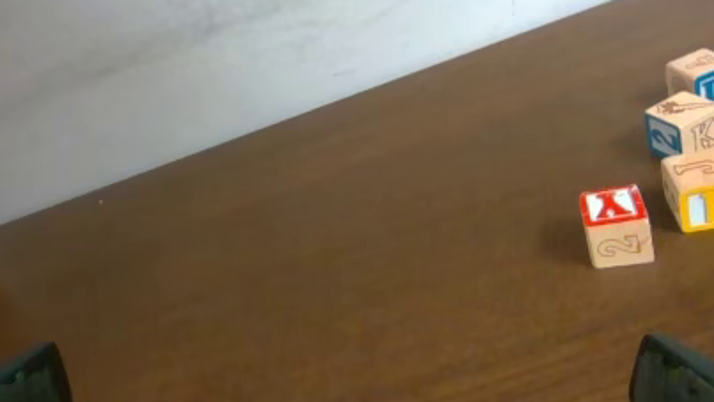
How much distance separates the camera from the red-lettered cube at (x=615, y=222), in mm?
Estimated at 294mm.
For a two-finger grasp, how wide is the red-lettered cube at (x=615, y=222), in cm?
My estimate is 3.1cm.
